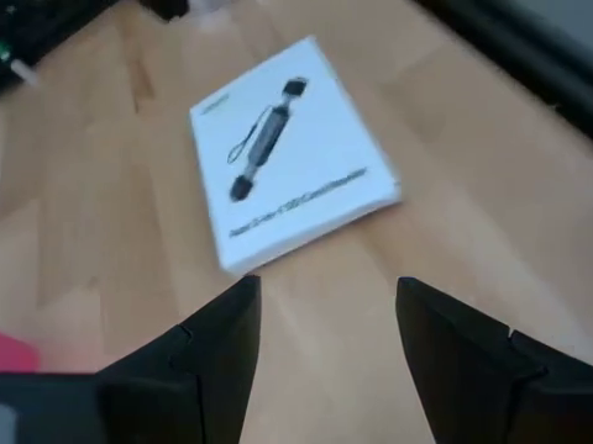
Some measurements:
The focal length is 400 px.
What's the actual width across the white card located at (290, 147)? A gripper closing on the white card located at (290, 147) needs an opening of about 8.5 centimetres.
